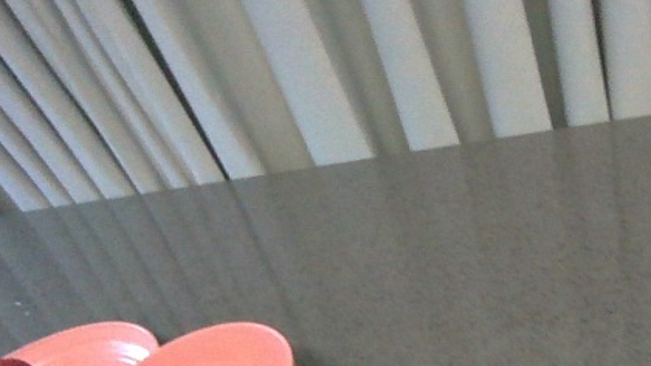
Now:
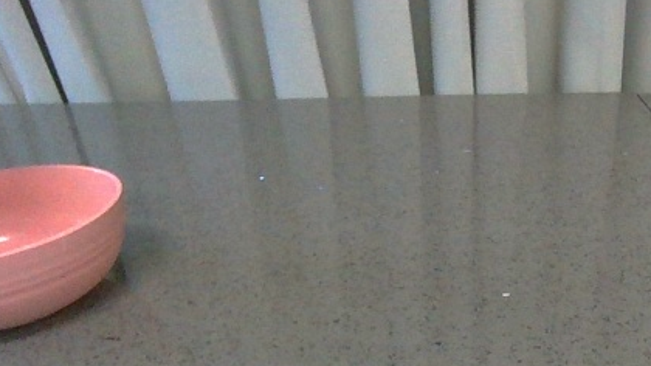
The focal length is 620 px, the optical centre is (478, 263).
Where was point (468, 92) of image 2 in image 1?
[604, 119]
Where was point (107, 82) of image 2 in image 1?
[257, 153]
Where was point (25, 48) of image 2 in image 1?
[186, 135]
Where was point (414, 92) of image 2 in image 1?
[546, 126]
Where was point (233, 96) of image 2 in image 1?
[370, 154]
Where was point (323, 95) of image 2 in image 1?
[454, 141]
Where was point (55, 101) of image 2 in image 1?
[219, 180]
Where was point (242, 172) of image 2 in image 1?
[392, 265]
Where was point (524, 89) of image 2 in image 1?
out of view
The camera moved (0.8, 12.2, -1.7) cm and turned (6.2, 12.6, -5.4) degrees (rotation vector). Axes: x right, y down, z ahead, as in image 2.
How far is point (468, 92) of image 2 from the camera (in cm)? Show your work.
Match in image 1: (604, 119)
Lens distortion: small
Without the rotation = (604, 119) rotated by (-6.2, -12.6, 5.4) degrees = (474, 196)
Disparity in y = 196 - 92 = 104 px
Pixels from centre = 196 - 263 = -67 px
Depth = (focal length * move down - pixels from centre * move ahead) / disparity = (620 * 12.2 - (-67) * (-1.7)) / 104 = (7564 - 113.9) / 104 = 7450.1 / 104 = 71.6 cm
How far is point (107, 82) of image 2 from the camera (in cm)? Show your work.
Match in image 1: (257, 153)
Lens distortion: small
Without the rotation = (257, 153) rotated by (-6.2, -12.6, 5.4) degrees = (102, 184)
Disparity in y = 184 - 82 = 102 px
Pixels from centre = 184 - 263 = -79 px
Depth = (focal length * move down - pixels from centre * move ahead) / disparity = (620 * 12.2 - (-79) * (-1.7)) / 102 = (7564 - 134.3) / 102 = 7429.7 / 102 = 72.8 cm
